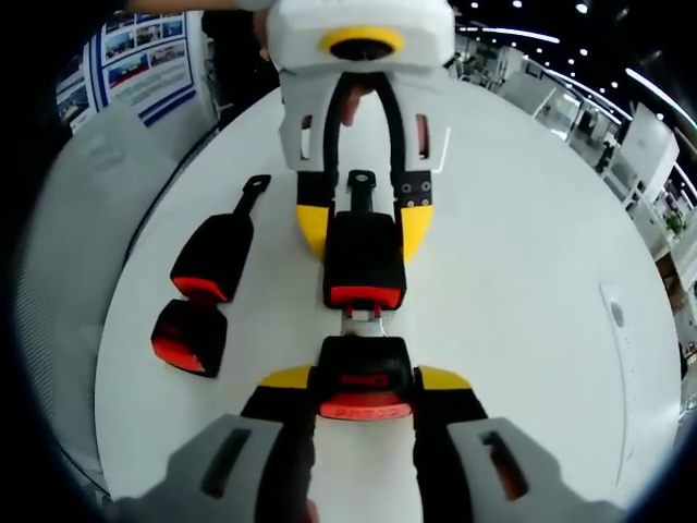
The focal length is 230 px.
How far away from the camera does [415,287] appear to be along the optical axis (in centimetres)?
16.7

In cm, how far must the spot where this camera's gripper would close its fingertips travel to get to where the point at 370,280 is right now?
5.5

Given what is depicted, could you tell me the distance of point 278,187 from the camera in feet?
0.745

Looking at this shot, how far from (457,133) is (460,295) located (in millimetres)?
347

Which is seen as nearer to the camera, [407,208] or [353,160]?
[407,208]

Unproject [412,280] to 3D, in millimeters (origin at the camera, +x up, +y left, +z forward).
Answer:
(-10, -42, 170)

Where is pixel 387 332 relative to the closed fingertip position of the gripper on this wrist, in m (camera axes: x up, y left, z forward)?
(0.019, -0.016, 0.021)

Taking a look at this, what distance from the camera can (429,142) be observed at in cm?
11.1

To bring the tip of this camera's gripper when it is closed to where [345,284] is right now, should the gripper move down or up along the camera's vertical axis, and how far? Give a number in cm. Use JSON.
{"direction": "up", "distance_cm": 5.2}

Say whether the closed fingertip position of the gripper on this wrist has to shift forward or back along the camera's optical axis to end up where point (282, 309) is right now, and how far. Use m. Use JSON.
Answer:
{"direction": "forward", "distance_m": 0.027}

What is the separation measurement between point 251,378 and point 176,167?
1.109 ft

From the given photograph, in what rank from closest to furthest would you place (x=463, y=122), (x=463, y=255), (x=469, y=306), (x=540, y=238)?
1. (x=469, y=306)
2. (x=463, y=255)
3. (x=540, y=238)
4. (x=463, y=122)

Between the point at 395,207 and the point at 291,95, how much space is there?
0.313ft

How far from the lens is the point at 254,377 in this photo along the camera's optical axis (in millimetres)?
125

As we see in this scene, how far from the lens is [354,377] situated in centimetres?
10.6

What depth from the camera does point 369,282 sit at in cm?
13.5

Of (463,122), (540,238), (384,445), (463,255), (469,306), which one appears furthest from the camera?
(463,122)

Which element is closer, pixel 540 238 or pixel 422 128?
pixel 422 128

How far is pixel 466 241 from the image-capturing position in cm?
19.4

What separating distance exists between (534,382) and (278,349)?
0.630 ft

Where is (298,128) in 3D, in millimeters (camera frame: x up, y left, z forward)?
(80, 33, 113)

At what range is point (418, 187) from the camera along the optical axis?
0.425 feet

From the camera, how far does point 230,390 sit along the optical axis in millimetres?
118

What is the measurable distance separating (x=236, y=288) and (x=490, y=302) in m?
0.199

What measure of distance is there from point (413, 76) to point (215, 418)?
9.18 inches

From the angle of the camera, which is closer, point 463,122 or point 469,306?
point 469,306

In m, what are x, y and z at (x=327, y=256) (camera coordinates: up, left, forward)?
(0.007, 0.019, 0.149)
